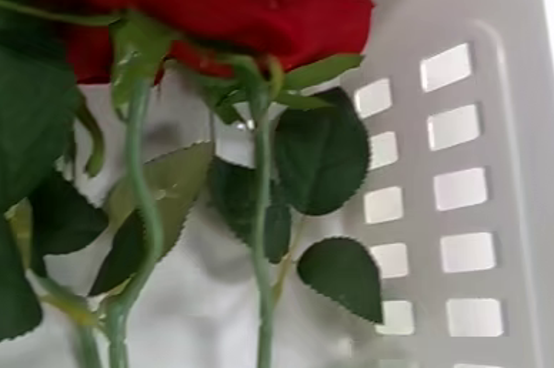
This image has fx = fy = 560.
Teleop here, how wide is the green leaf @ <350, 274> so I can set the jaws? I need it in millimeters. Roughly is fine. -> 36 mm.
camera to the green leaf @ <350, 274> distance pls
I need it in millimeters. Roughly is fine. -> 229 mm.
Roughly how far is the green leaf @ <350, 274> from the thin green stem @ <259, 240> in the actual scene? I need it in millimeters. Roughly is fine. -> 49 mm.
